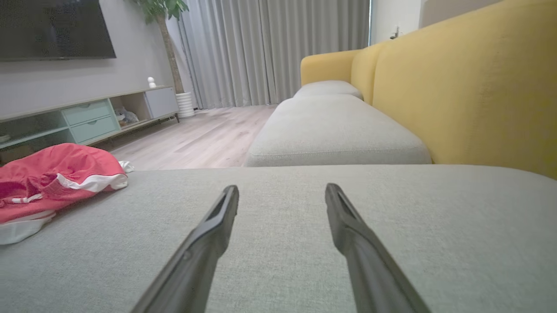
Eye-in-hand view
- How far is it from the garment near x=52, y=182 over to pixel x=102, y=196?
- The distance of the garment near x=52, y=182 from pixel x=102, y=196 is about 8.1cm.
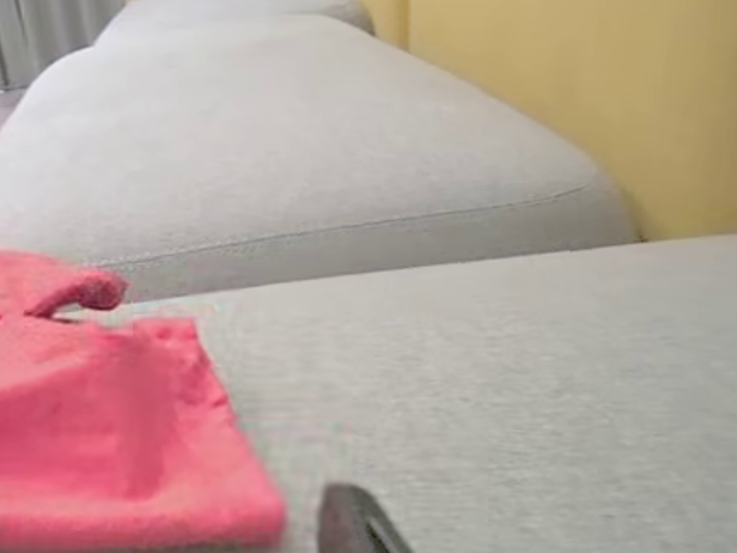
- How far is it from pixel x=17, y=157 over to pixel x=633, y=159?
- The distance of pixel x=17, y=157 from pixel x=633, y=159 is about 54.2cm.
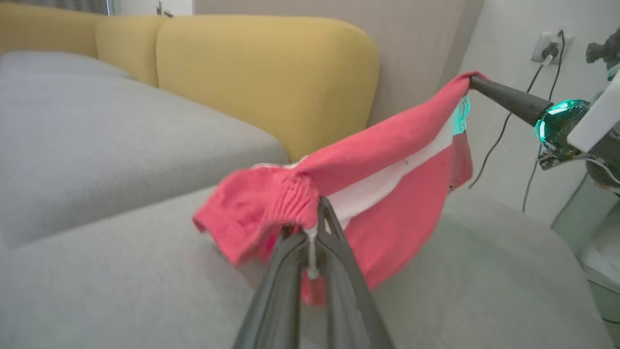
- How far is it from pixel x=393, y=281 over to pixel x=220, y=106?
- The distance of pixel x=393, y=281 from pixel x=220, y=106 is about 93.5cm.
